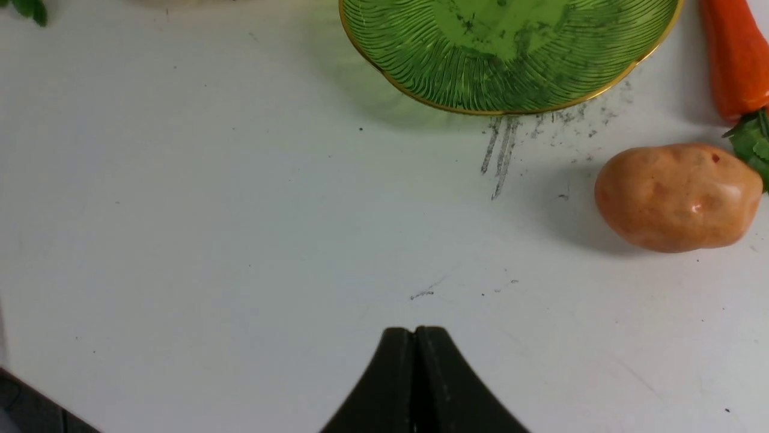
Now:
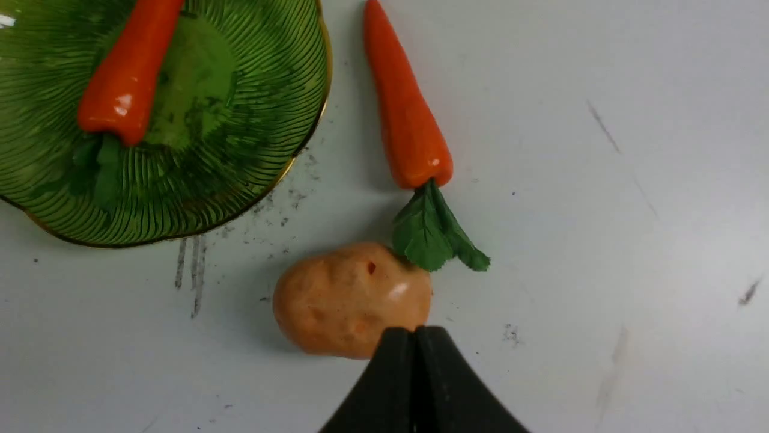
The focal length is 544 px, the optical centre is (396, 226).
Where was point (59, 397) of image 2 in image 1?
[359, 243]
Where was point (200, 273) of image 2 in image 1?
[505, 163]
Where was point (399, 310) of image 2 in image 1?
[739, 205]
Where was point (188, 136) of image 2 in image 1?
[515, 51]
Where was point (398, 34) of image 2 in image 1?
out of view
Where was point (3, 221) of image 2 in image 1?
[340, 93]
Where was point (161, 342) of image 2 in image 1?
[459, 215]
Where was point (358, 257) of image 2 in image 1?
[702, 147]
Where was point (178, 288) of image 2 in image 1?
[483, 173]
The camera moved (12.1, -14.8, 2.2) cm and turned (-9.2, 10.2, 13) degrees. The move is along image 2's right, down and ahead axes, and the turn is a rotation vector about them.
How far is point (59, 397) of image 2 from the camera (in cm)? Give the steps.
Same point in image 1: (359, 243)
Lens distortion: small
Without the rotation = (359, 243) rotated by (9.2, -10.2, -13) degrees = (254, 175)
Parallax in y = 175 - 397 = -222 px
Pixels from centre = 175 - 226 = -51 px
Depth = (focal length * move down - pixels from centre * move ahead) / parallax = (544 * (-14.8) - (-51) * 2.2) / (-222) = (-8051.2 - (-112.2)) / (-222) = -7939 / (-222) = 35.8 cm
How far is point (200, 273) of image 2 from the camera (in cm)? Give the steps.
Same point in image 1: (505, 163)
Lens distortion: small
Without the rotation = (505, 163) rotated by (9.2, -10.2, -13) degrees = (382, 62)
Parallax in y = 62 - 273 = -211 px
Pixels from centre = 62 - 226 = -164 px
Depth = (focal length * move down - pixels from centre * move ahead) / parallax = (544 * (-14.8) - (-164) * 2.2) / (-211) = (-8051.2 - (-360.8)) / (-211) = -7690.4 / (-211) = 36.4 cm
